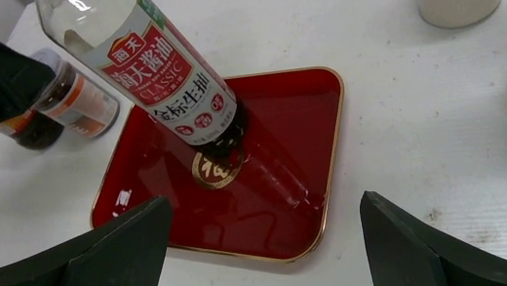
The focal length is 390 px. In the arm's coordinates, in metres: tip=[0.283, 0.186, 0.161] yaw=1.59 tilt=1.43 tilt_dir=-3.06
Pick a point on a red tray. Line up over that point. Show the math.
Red tray: at (238, 213)
Going straight down, the gripper lands at: (360, 280)
Offset right in the picture ≈ -0.095 m
Offset up in the picture ≈ 0.064 m
Picture right, in the arm's axes = (cos(yaw), sin(yaw)) = (cos(1.59), sin(1.59)) = (-0.019, 1.000)
Picture up, in the arm's axes = (-sin(yaw), cos(yaw)) = (-1.000, -0.019)
Move = offset right × picture right + offset up × picture up = -0.095 × (-0.019, 1.000) + 0.064 × (-1.000, -0.019) = (-0.062, -0.096) m
New position = tip + move = (0.283, 0.186) + (-0.062, -0.096) = (0.221, 0.090) m
Length of the move = √((-0.062)² + (-0.096)²) = 0.114 m
Lined up before the move (within 0.02 m)? 0.114 ≥ 0.02, so no
